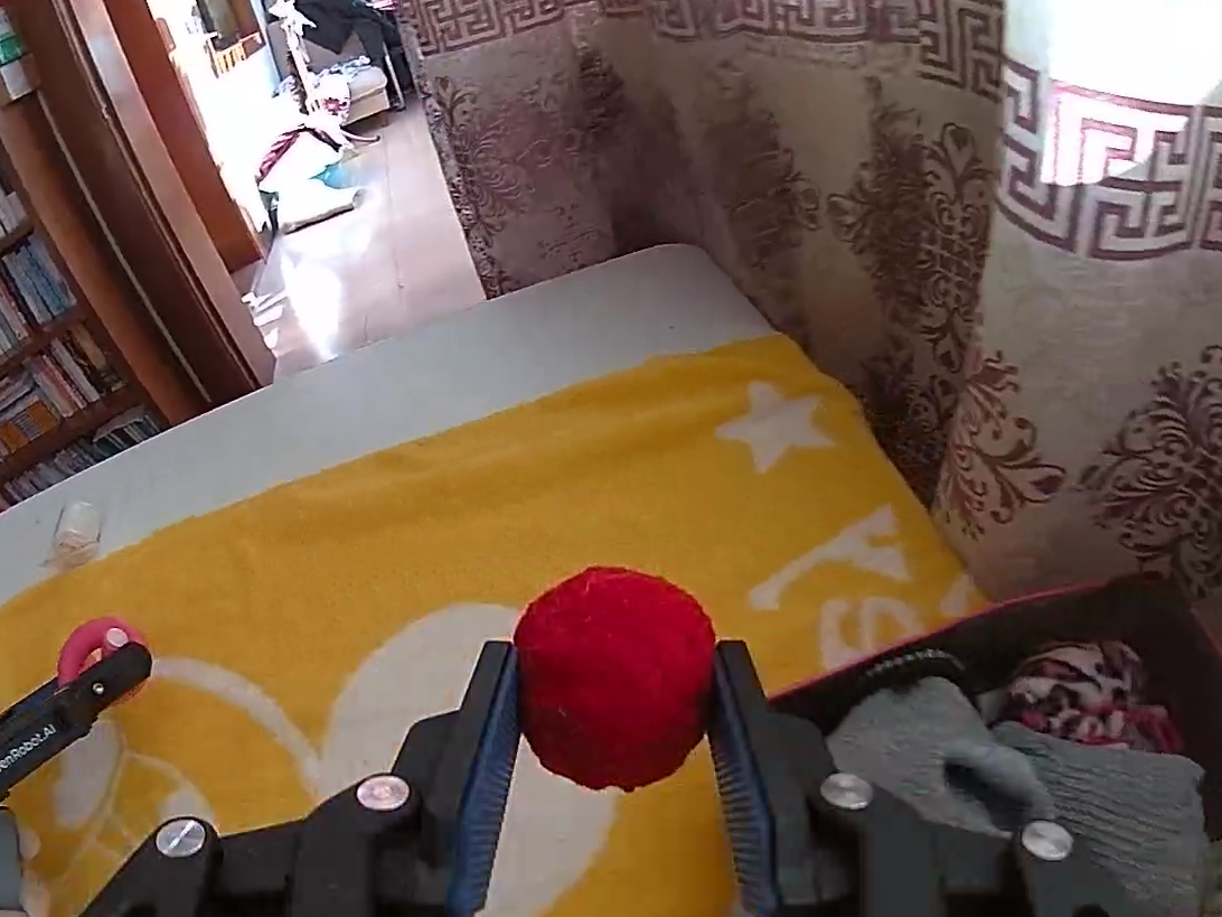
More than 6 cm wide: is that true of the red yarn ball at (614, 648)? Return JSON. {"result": false}
